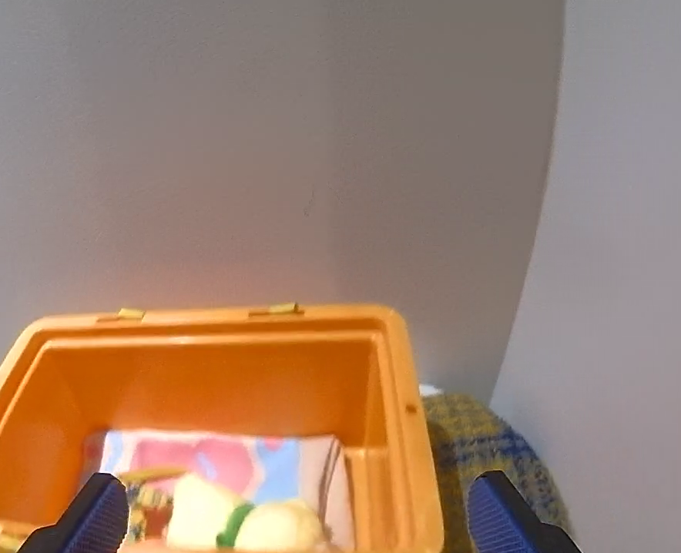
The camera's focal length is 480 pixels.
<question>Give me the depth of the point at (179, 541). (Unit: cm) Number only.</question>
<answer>25.9</answer>
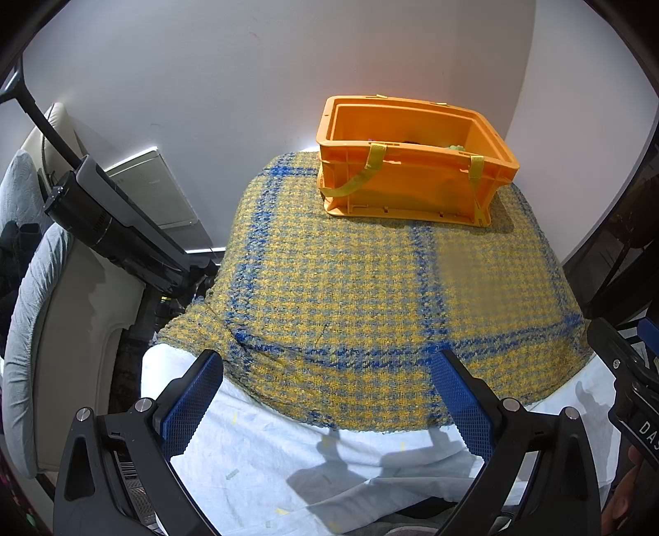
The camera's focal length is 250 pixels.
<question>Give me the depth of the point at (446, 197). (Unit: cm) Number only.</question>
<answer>31.7</answer>
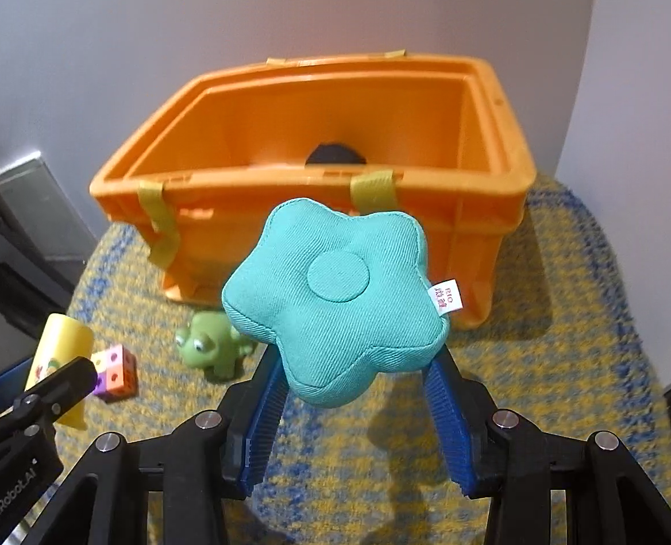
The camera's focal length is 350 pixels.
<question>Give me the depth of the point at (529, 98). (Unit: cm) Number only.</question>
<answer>34.3</answer>
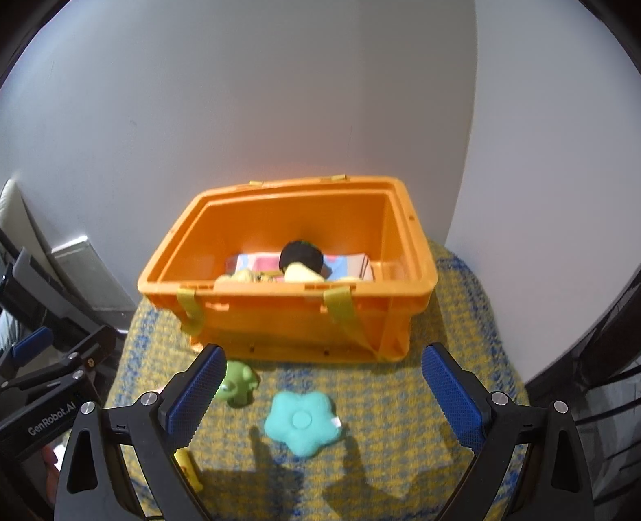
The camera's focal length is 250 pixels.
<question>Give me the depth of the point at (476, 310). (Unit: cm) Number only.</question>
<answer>30.8</answer>
